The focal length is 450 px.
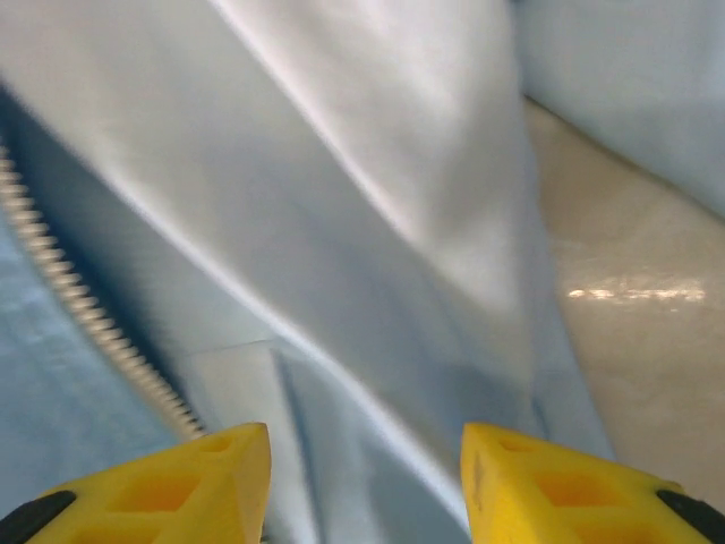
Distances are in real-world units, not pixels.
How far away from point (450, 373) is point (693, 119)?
81 mm

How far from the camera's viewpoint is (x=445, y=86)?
9.7 centimetres

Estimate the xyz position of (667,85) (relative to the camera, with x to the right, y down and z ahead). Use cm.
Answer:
(6.9, -4.3, 10.0)

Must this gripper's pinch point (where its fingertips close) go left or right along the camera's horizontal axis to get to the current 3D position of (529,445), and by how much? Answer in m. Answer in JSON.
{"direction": "right", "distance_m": 0.029}

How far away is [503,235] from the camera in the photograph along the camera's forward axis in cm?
10.4

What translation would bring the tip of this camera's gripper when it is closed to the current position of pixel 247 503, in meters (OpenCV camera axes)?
(-0.021, 0.004, -0.016)

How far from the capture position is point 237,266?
112mm

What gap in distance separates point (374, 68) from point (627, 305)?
0.085m

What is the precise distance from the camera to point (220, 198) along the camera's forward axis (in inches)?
4.45

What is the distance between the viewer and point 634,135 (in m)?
0.105

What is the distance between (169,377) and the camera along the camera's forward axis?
0.433 feet

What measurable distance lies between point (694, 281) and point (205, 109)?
130 mm

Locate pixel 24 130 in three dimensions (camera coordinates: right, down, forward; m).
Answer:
(-0.087, -0.038, 0.113)

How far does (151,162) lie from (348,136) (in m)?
0.050

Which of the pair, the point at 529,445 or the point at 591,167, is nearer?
the point at 529,445

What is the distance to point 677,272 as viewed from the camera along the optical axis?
0.359 ft

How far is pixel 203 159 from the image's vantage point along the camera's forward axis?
11.3 cm

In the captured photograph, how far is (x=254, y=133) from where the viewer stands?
0.114 meters

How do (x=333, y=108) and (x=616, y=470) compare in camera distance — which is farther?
(x=333, y=108)

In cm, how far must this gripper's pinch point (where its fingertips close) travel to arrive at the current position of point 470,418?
3.3

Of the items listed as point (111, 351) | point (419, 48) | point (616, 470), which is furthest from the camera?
point (111, 351)

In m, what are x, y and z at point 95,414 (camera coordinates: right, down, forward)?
(-0.075, 0.039, 0.124)

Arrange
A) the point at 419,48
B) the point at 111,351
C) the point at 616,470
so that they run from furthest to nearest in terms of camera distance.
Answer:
the point at 111,351 > the point at 419,48 > the point at 616,470

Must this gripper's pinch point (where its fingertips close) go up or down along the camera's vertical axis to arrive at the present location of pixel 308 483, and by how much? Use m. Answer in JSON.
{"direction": "down", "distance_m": 0.023}

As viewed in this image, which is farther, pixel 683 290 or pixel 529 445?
pixel 683 290

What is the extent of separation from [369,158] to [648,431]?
0.325 feet
